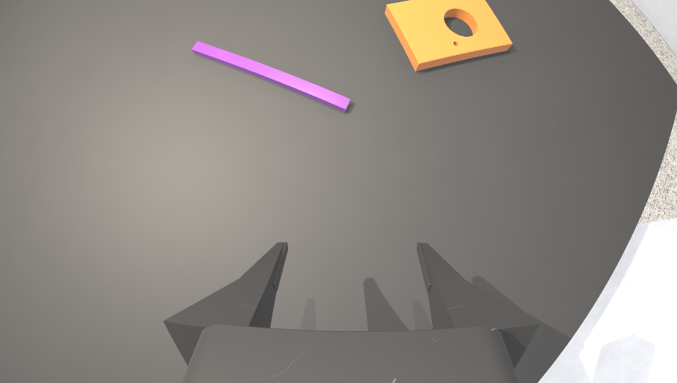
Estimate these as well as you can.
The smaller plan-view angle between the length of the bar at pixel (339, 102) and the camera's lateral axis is 25 degrees.
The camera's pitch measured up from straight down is 10 degrees.
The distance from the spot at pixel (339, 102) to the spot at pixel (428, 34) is 9.7 centimeters.
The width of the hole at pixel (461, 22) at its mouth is 3.2 centimeters.
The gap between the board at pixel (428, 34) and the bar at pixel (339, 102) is 6.2 centimeters.
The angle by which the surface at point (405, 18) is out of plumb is 90 degrees.
